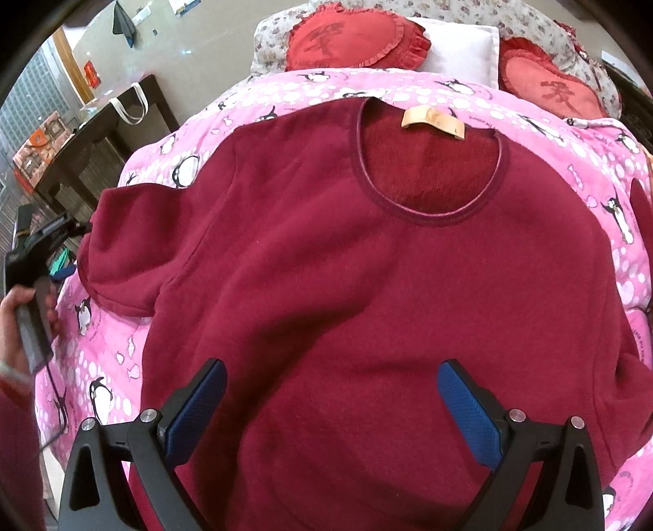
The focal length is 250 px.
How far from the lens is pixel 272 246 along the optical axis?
15.8 cm

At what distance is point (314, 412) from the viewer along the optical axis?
0.123 meters

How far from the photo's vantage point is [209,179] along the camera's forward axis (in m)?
0.200

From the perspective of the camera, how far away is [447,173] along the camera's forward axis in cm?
13.6

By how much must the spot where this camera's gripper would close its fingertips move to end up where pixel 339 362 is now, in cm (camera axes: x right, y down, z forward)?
(0.5, 0.4, 0.4)

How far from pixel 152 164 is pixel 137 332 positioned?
0.850 feet

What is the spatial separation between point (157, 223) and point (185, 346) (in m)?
0.129

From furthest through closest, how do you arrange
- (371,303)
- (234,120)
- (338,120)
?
1. (234,120)
2. (338,120)
3. (371,303)

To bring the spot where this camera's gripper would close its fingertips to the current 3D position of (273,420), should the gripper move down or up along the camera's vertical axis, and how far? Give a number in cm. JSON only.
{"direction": "down", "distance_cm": 3.6}

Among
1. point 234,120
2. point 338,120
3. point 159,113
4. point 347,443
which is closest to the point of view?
point 347,443

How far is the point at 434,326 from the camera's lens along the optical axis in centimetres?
12.4

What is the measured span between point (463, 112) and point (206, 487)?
0.340m

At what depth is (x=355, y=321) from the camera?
0.460 feet

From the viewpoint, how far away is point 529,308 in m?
0.105

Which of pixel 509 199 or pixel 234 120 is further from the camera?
pixel 234 120

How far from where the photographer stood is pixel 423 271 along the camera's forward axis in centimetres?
13.5

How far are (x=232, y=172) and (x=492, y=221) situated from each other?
0.660ft

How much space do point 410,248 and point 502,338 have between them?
7.4 cm

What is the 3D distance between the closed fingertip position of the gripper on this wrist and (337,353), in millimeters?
8

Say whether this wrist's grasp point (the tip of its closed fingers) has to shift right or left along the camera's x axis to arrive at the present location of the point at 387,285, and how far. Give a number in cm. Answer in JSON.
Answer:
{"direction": "right", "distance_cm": 3.3}

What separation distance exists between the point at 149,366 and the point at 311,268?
13.7 cm

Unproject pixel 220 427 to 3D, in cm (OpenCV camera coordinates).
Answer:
(-6.1, 7.8, 11.7)

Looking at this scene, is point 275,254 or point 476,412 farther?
point 275,254

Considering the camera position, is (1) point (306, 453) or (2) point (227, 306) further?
(2) point (227, 306)

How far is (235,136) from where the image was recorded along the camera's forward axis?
0.184 m

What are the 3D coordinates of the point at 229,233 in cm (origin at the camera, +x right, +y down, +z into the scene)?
(-7.6, -4.3, 17.9)

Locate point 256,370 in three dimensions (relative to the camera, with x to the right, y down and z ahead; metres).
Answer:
(-0.040, 0.045, 0.131)
